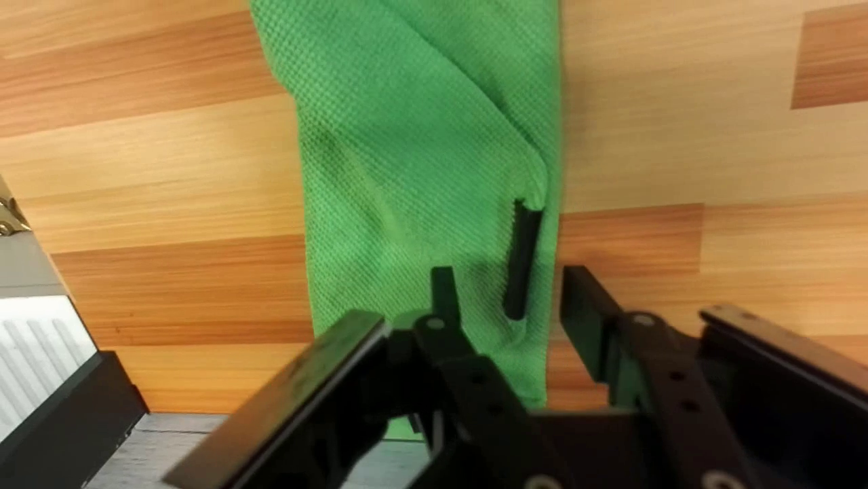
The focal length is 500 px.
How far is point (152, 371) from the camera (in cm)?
29.4
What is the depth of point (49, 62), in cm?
21.7
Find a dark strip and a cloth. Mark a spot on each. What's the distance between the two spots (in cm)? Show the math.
Dark strip: pixel (522, 261), depth ≈ 19.2 cm
Cloth: pixel (400, 156), depth ≈ 18.2 cm
Gap across the image ≈ 6.0 cm
Depth gap = 19.2 − 18.2 = 1.0 cm
Distance = √(gap across the image² + depth gap²) = √(6.0² + 1.0²) = 6.1 cm
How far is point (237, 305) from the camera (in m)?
0.26
